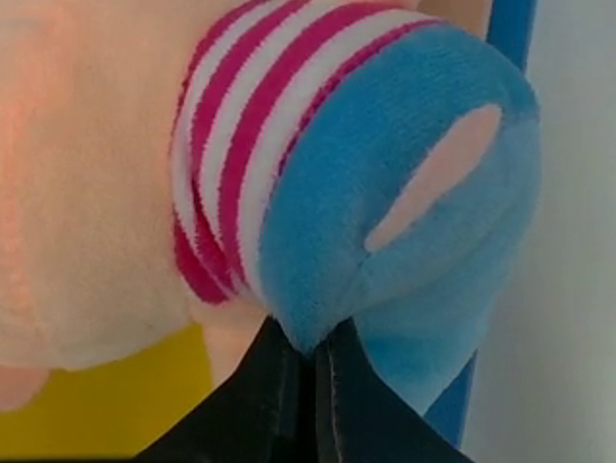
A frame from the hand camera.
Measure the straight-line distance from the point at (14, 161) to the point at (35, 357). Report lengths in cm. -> Somewhere around 4.4 cm.
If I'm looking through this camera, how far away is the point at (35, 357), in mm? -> It's roughly 154 mm from the lens.
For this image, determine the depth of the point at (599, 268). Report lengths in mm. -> That's 462 mm.
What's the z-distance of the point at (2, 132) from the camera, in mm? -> Maybe 132 mm.
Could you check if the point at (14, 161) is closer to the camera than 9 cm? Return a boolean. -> false
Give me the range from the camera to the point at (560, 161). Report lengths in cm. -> It's about 48.1 cm away.
